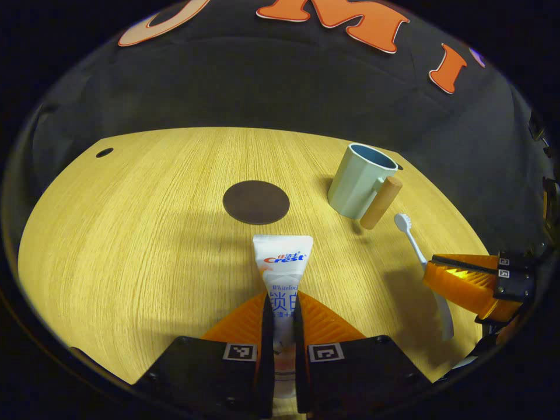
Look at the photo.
- range to the spot at [163, 137] (inches): 16
- pixel of the coaster: [256, 202]
- toothpaste pixel: [282, 265]
